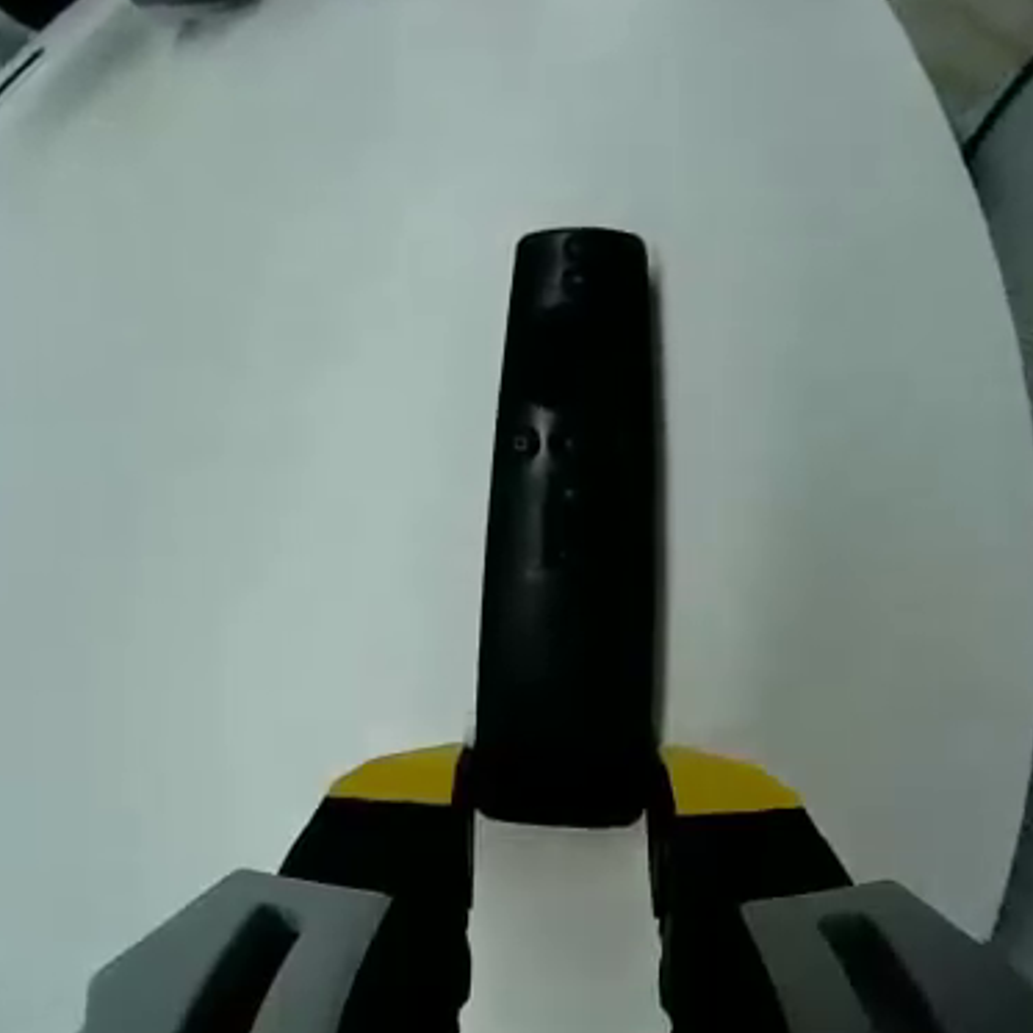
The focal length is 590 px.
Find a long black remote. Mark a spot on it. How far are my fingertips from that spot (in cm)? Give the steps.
Where the fingertips would meet: at (559, 683), depth ≈ 12.4 cm
Long black remote: at (569, 624), depth ≈ 11.5 cm
Forward = object depth - fingertip depth = 11.5 - 12.4 = -0.9 cm
Right of the fingertips ≈ 0.2 cm
Down from the fingertips ≈ -1.7 cm
Distance = sqrt(forward^2 + right^2 + down^2) = sqrt((-0.9)^2 + 0.2^2 + (-1.7)^2) = 1.9 cm
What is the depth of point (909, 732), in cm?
12.4
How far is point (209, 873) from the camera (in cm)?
11.5
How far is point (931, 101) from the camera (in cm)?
21.2
